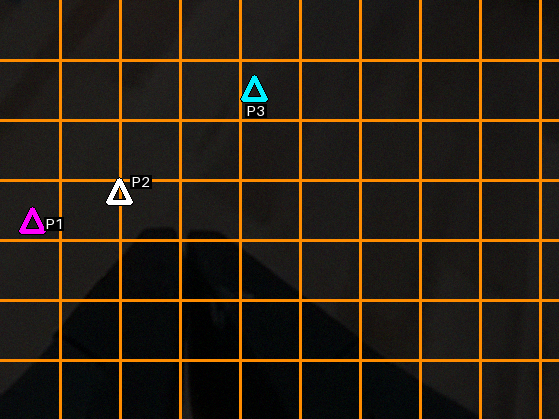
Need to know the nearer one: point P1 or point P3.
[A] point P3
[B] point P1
B
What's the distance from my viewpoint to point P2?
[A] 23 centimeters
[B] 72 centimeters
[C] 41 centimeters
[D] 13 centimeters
C
